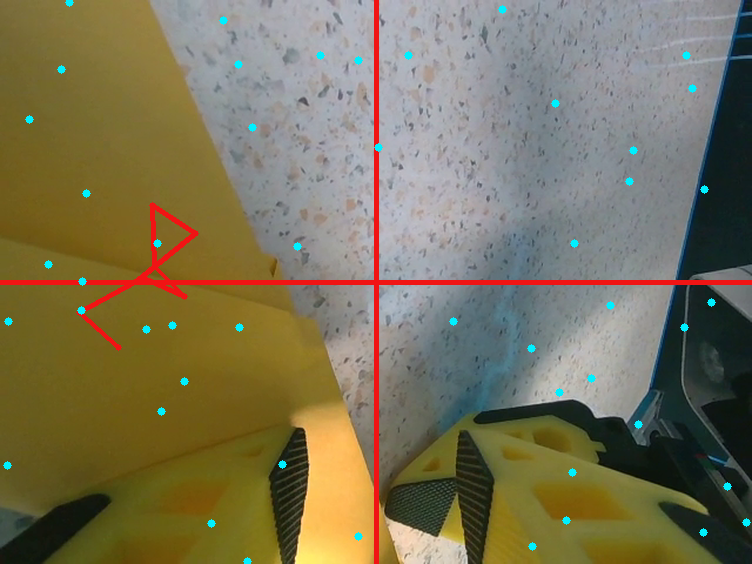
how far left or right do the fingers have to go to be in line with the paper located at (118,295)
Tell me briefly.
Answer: Something like 1.6 inches left.
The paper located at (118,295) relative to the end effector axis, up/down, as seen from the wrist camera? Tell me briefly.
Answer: About 1.5 inches up.
